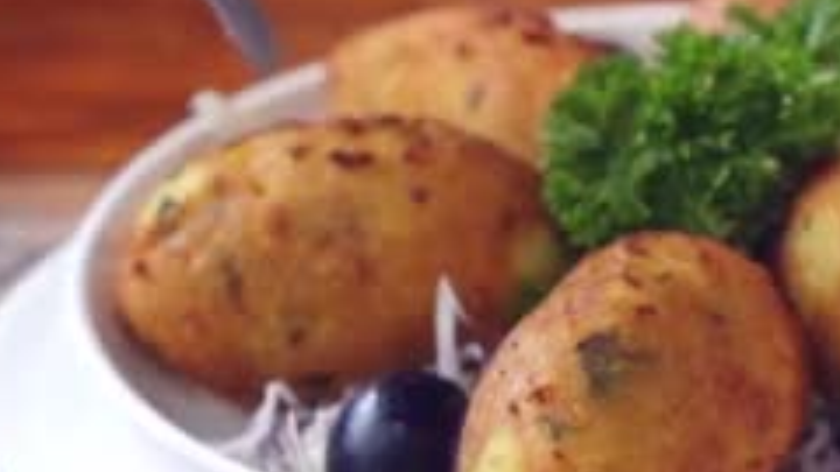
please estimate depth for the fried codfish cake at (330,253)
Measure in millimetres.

694 millimetres

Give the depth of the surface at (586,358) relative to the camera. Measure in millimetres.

644 millimetres

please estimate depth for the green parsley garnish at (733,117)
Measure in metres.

0.705 metres

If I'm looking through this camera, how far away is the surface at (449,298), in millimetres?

694 millimetres

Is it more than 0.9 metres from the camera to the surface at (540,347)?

No

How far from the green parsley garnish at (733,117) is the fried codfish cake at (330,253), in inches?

2.8 inches

